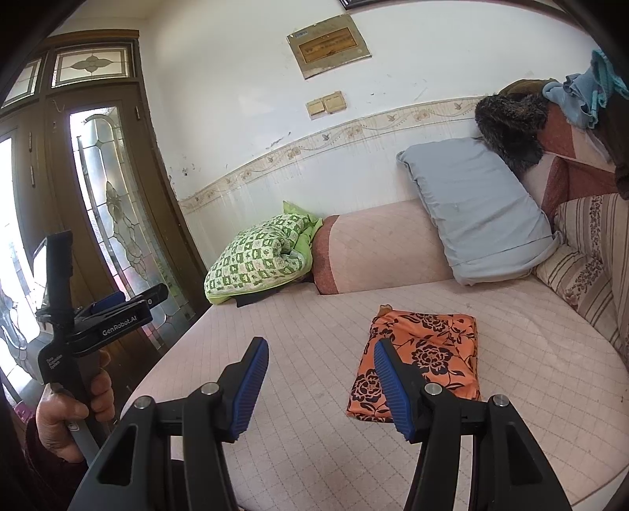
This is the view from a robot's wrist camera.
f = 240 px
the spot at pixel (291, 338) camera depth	0.679 m
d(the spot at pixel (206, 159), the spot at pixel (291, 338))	1.132 m
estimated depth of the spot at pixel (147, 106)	0.977 m
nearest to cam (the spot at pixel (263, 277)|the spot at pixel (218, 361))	the spot at pixel (218, 361)
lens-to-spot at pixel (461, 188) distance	0.600 m
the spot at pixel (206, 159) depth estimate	1.165 m
